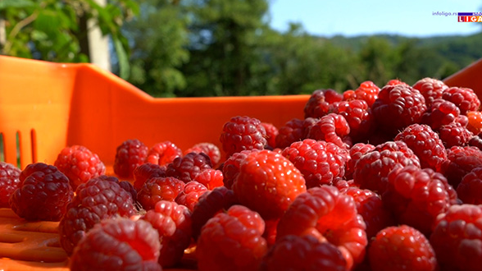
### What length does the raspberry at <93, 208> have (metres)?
0.022m

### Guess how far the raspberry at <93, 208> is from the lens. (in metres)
0.202m

